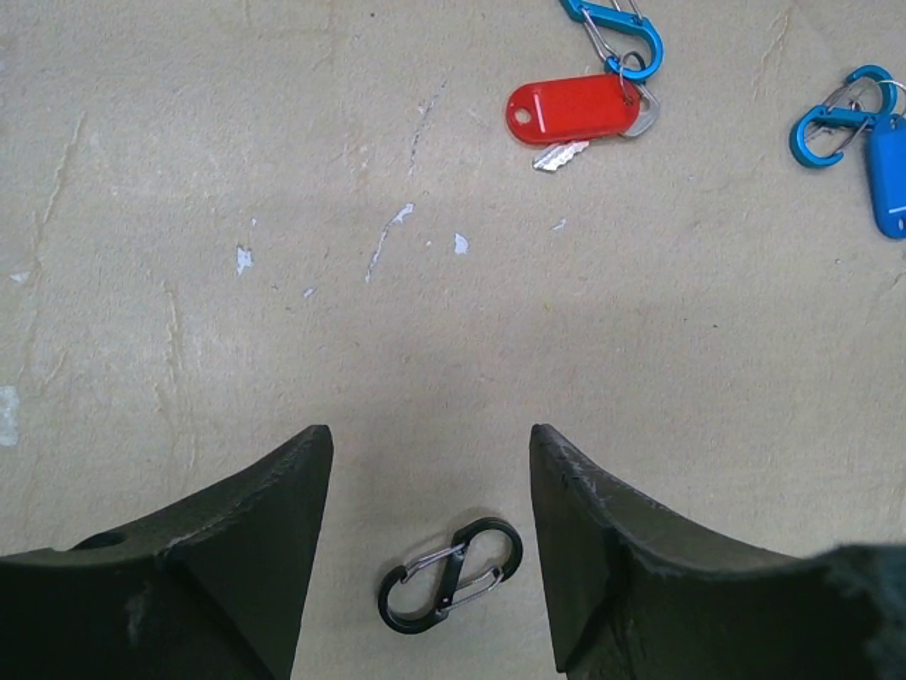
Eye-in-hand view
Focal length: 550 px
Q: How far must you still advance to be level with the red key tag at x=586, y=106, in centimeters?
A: 11cm or so.
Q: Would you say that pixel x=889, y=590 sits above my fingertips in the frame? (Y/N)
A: N.
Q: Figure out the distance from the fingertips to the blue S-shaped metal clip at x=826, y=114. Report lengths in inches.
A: I'd put it at 8in.
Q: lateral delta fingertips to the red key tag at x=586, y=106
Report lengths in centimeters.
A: For the red key tag at x=586, y=106: 5cm to the right.
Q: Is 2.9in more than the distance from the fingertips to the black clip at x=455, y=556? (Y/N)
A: Y.
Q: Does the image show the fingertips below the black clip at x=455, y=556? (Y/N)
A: N.
